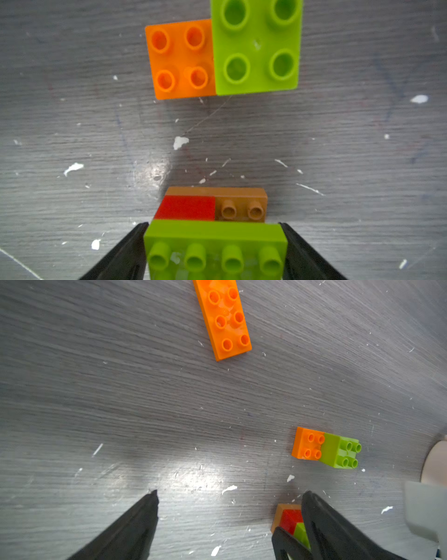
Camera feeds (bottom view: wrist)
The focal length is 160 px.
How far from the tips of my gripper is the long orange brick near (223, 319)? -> approx 5 inches
